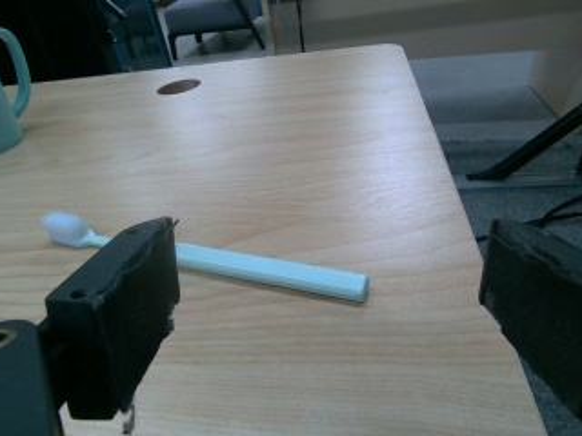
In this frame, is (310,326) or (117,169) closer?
(310,326)

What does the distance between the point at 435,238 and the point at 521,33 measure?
147.2cm

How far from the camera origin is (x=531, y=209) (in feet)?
3.768

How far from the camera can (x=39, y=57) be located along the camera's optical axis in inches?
50.89

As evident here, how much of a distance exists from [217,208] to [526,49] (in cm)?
152.8

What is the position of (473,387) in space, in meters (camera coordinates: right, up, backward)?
(0.060, -0.056, -0.128)

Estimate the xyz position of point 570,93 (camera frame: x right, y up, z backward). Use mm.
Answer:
(1090, 487, -1513)

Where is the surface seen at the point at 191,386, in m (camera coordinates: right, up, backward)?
(-0.036, -0.061, -0.144)

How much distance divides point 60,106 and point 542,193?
1.282m

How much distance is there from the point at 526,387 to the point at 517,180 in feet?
4.295

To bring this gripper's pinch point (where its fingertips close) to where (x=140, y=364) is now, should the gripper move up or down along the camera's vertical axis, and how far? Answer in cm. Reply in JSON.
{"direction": "down", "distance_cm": 2.2}

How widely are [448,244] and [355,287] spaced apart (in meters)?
0.054

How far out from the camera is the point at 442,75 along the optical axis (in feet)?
7.103

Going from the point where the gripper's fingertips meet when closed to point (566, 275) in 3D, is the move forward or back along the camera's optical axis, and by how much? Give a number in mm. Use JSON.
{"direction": "back", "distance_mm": 45}

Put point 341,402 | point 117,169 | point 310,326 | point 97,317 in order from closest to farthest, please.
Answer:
1. point 97,317
2. point 341,402
3. point 310,326
4. point 117,169

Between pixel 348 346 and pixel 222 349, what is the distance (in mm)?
49

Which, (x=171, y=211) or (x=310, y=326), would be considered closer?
(x=310, y=326)

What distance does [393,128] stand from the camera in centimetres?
28.7

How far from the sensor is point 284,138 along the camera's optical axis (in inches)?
11.72

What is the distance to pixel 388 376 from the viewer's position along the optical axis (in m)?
0.136

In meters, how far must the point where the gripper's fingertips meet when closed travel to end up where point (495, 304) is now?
0.045

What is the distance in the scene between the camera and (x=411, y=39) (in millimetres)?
1391

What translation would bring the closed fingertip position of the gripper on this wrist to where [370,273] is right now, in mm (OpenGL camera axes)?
(25, -18, -64)

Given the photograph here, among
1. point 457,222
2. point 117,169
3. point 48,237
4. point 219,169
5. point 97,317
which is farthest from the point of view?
point 117,169

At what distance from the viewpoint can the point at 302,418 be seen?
0.129 meters

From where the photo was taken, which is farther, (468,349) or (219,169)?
(219,169)

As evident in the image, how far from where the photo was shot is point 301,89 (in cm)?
38.1
